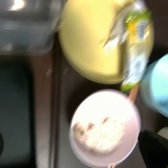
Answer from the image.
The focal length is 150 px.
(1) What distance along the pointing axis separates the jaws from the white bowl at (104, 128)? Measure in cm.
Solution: approx. 15.0 cm
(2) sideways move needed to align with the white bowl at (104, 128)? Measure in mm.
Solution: 65 mm right
